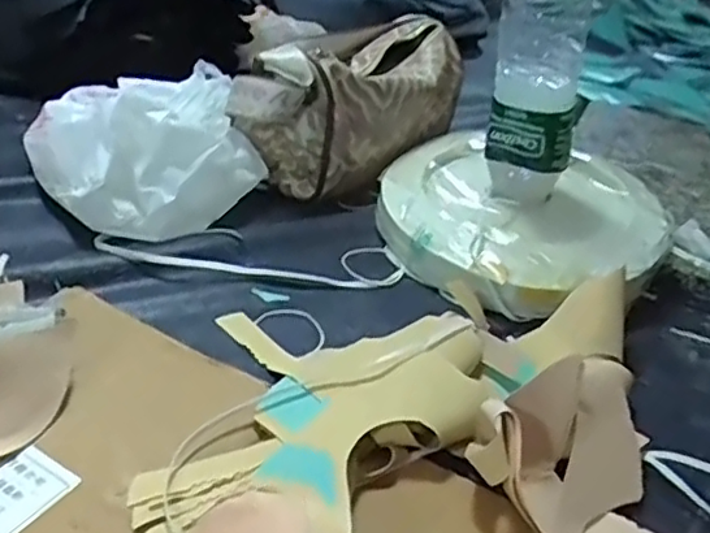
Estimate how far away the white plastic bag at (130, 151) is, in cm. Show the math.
Edges: (39, 185), (244, 134)
Actual size ~ 17.9 cm
Size in pixels = sqrt((244 - 39)**2 + (185 - 134)**2) = 211 px
Focal length ~ 750 px
Depth = focal length * actual size / size in pixels = 750 * 17.9 / 211 = 63.6 cm
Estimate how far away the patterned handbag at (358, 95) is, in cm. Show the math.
Edges: (226, 108), (455, 108)
Actual size ~ 21.8 cm
Size in pixels = 455 - 226 = 229 px
Depth = focal length * actual size / size in pixels = 750 * 21.8 / 229 = 71.4 cm
